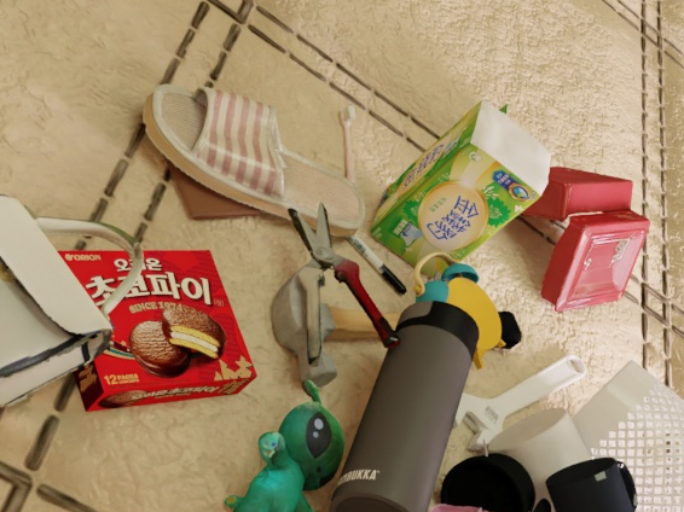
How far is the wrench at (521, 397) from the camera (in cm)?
125.6
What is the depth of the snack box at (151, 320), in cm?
96.6
